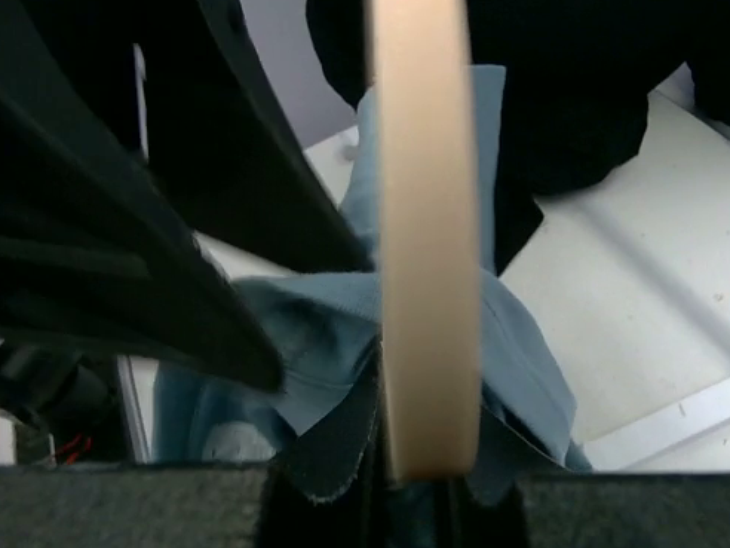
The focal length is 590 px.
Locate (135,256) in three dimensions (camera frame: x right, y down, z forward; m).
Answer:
(-0.045, -0.003, 0.119)

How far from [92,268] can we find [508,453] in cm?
9.3

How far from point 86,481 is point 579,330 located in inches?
21.42

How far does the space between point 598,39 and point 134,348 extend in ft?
1.803

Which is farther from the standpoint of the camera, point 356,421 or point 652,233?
point 652,233

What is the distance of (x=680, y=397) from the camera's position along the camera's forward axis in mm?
471

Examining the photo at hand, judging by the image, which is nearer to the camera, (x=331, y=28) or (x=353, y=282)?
(x=353, y=282)

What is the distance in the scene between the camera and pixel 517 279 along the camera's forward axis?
0.585m

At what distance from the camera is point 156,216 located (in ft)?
0.383

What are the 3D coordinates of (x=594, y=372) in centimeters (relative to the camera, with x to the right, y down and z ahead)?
(20.5, 8.8, 50.4)

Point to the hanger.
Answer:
(416, 216)

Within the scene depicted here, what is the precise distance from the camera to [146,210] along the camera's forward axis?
11.6 cm

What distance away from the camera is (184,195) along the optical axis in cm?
18.0

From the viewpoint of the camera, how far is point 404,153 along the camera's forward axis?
0.052 m

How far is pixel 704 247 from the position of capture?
0.551m

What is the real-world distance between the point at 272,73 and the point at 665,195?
0.496 metres

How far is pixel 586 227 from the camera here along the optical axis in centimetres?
60.2

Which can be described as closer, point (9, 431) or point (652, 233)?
point (652, 233)
